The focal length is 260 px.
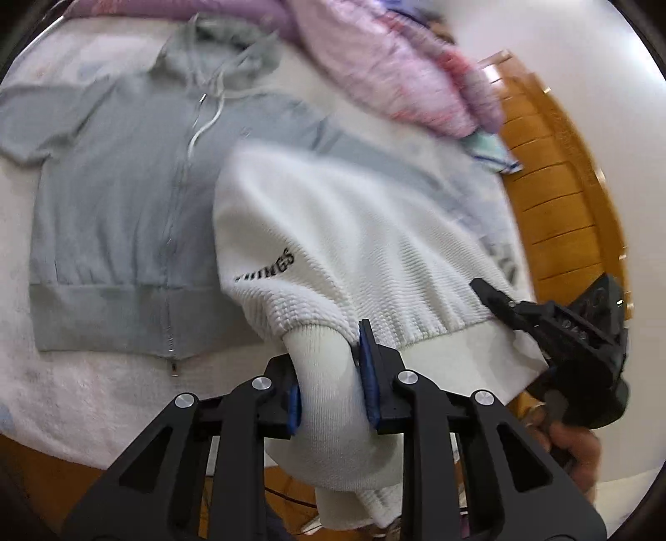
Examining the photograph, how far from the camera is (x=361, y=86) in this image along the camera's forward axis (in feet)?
1.69

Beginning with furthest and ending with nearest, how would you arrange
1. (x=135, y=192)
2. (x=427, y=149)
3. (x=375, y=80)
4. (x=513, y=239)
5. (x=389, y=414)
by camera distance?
1. (x=513, y=239)
2. (x=427, y=149)
3. (x=375, y=80)
4. (x=135, y=192)
5. (x=389, y=414)

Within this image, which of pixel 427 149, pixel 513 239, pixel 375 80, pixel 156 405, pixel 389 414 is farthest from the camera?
pixel 513 239

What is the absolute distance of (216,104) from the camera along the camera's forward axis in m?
0.31

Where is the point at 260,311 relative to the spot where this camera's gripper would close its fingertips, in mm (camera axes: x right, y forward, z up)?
(-35, -14, 14)

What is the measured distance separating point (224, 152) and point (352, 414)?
35.4cm

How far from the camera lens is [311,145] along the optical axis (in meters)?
0.41

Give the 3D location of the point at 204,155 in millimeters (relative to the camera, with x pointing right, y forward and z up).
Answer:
(-176, 292, 155)

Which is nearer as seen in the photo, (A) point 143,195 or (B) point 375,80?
(A) point 143,195

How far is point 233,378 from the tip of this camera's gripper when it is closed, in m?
0.19

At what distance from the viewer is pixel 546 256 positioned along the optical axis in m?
0.88

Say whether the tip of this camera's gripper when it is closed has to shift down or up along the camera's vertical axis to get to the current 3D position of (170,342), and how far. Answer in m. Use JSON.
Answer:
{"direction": "down", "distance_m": 0.044}

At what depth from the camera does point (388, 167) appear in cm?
51.3

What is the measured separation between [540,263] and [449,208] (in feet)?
2.37

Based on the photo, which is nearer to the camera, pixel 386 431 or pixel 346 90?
pixel 386 431

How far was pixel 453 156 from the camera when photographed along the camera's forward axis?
2.575ft

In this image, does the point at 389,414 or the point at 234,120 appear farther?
the point at 234,120

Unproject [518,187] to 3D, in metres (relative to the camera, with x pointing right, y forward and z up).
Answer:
(0.938, 1.005, 0.414)

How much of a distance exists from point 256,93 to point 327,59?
26.5 centimetres

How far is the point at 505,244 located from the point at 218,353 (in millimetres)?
1048

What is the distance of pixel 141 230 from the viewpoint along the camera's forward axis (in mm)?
228

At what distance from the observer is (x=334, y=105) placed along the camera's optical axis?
479 millimetres

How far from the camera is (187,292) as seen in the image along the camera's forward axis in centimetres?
24.9

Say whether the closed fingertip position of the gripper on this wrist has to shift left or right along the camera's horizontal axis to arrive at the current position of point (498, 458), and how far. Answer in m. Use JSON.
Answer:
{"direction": "right", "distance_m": 0.042}

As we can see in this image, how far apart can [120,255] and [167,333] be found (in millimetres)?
102

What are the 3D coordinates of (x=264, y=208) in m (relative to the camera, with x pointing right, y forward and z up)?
(-0.045, 0.158, 0.039)

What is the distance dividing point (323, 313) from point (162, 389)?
0.23m
